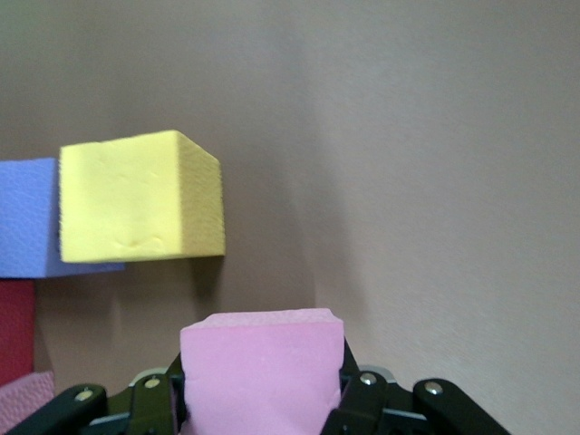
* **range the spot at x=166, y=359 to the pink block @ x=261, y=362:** 12.3 cm
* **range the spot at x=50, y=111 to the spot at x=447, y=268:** 28.8 cm
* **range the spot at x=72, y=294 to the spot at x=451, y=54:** 28.8 cm
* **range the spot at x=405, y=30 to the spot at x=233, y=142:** 13.0 cm
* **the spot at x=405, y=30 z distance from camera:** 21.9 cm
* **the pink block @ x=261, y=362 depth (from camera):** 12.2 cm
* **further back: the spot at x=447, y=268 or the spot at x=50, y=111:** the spot at x=50, y=111
